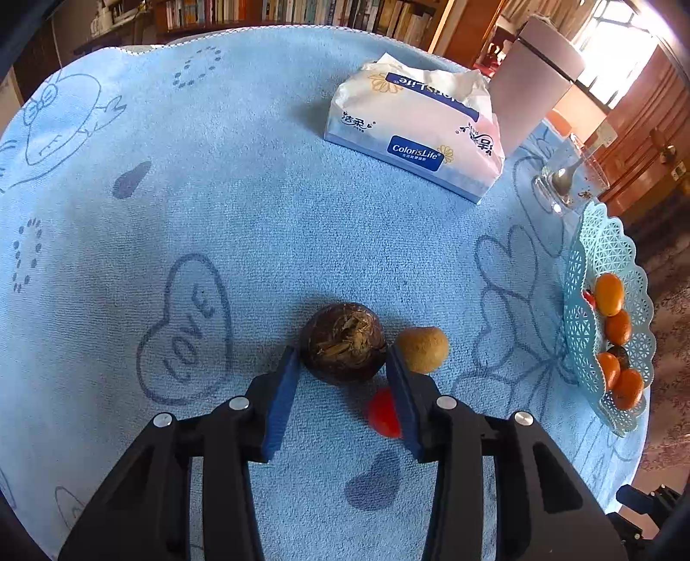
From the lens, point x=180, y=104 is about 16.4 cm away.
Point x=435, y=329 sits 12.4 cm from the camera.
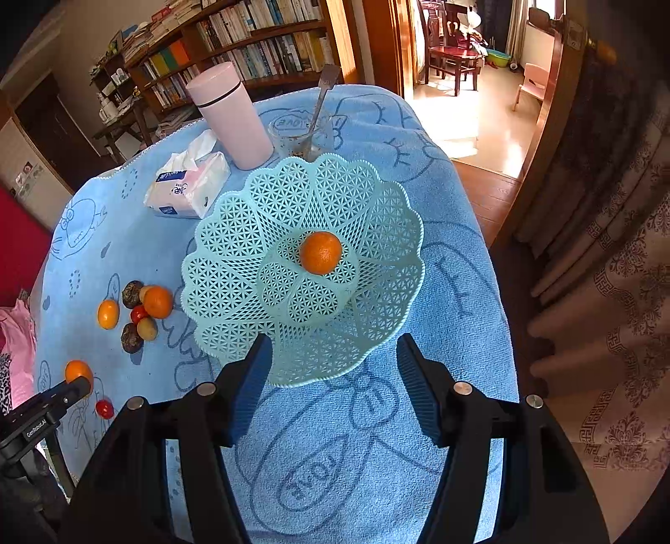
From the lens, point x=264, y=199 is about 26.3 cm away.
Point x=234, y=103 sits 24.2 cm from the camera.
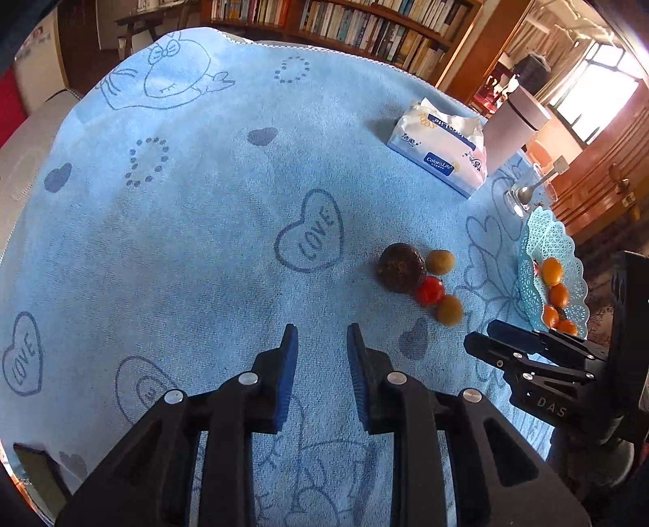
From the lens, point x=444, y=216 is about 25.0 cm away.
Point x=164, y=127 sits 20.2 cm from the camera.
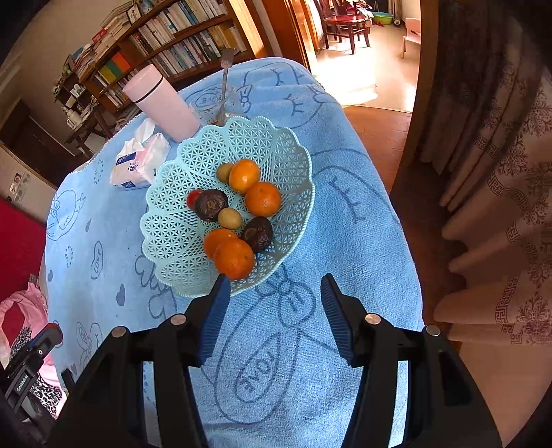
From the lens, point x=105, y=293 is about 28.8 cm away.
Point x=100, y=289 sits 29.5 cm from the camera.
